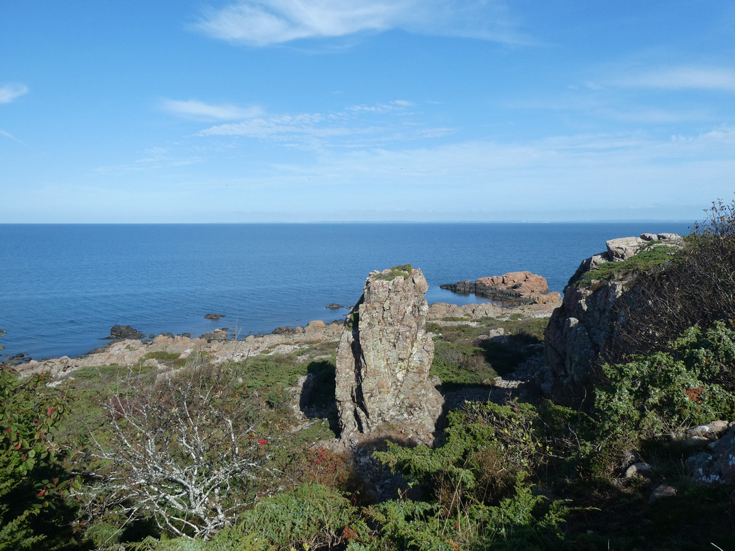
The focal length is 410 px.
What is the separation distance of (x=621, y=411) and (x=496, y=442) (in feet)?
9.66

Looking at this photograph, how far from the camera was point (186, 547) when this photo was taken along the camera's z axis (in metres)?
7.12

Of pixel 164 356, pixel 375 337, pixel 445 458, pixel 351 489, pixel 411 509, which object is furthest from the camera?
pixel 164 356

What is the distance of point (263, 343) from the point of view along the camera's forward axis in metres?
42.1

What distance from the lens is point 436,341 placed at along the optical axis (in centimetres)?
3609

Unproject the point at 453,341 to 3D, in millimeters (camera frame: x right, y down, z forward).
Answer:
(7668, 5910, 36812)

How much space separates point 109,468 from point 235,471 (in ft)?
18.1

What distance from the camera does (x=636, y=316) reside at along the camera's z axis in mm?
14842

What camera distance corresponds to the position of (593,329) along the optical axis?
18443mm

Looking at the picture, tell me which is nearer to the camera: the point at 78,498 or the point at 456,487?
the point at 456,487

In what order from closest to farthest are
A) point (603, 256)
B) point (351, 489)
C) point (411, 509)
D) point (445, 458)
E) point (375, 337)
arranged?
1. point (411, 509)
2. point (445, 458)
3. point (351, 489)
4. point (375, 337)
5. point (603, 256)

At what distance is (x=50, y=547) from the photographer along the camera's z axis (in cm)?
854

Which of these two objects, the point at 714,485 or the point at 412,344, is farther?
the point at 412,344

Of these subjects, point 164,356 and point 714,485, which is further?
point 164,356

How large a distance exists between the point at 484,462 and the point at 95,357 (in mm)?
40728

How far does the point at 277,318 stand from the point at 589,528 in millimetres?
56581

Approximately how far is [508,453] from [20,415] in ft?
33.4

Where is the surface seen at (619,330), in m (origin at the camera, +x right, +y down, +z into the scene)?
(9.38, 2.06, 15.38)

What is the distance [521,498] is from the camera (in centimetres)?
770

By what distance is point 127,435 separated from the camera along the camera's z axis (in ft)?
38.1

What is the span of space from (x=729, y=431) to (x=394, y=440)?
1221 centimetres

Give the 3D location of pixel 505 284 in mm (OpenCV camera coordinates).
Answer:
(26568, 1860, 79581)

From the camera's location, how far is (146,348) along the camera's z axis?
41506mm
